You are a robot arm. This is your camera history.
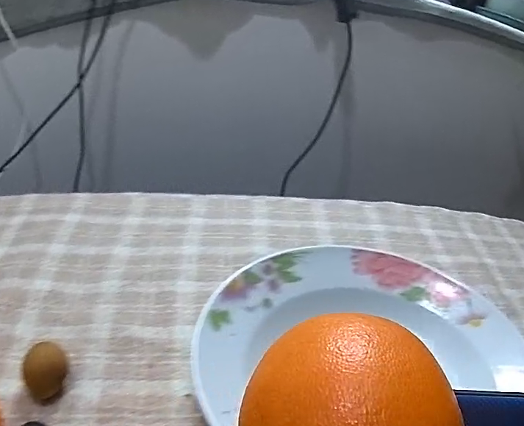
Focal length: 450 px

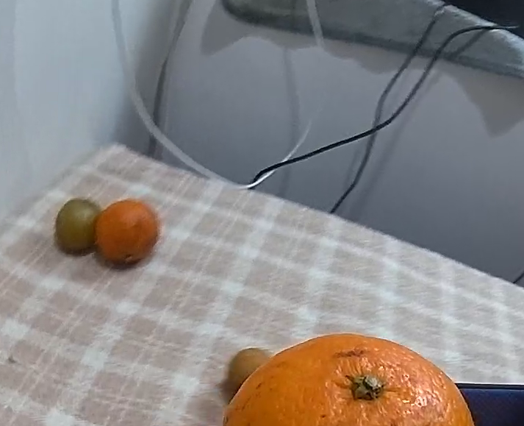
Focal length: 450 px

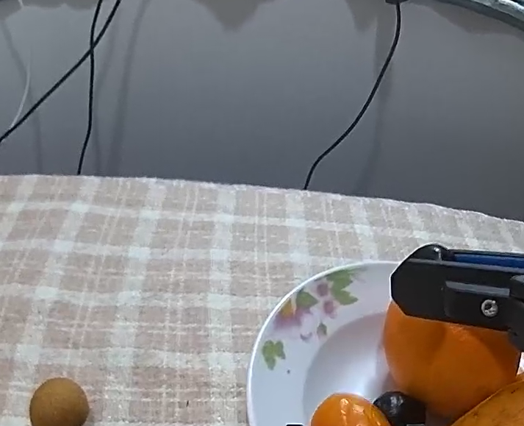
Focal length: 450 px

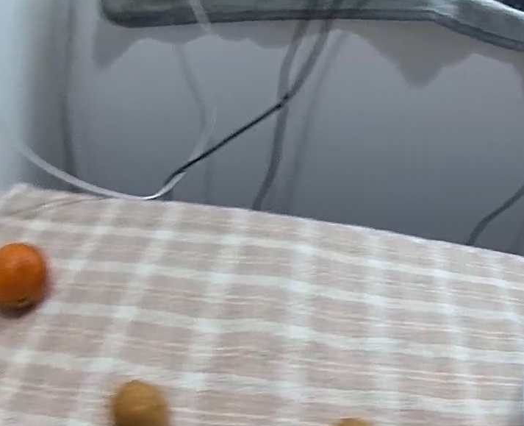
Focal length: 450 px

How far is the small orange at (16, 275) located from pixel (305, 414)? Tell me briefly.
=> About 6.8 inches apart.
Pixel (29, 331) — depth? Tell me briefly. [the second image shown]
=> It's roughly 8.2 inches from the lens.
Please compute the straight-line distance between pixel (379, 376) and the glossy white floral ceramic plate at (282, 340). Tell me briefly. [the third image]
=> 2.2 inches or so.
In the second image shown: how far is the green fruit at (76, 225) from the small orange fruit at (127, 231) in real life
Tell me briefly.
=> Just about 1.4 inches.
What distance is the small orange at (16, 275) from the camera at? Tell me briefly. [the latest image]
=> The small orange at (16, 275) sits about 8.8 inches away.
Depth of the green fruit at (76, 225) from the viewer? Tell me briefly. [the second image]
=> That's 10.2 inches.
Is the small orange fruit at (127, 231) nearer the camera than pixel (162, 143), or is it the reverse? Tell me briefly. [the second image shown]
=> The small orange fruit at (127, 231).
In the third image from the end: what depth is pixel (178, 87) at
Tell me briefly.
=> It's 19.5 inches away.
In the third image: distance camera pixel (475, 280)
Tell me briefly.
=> Maybe 4.7 inches.
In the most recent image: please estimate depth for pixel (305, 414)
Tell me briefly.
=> Roughly 7.6 inches from the viewpoint.
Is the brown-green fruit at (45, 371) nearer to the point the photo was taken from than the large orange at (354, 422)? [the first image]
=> no
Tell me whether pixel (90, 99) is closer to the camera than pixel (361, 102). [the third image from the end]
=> yes
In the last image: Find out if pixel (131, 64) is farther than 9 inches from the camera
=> yes
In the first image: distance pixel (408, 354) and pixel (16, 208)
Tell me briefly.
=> Around 13.3 inches.
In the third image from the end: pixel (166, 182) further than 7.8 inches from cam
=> yes
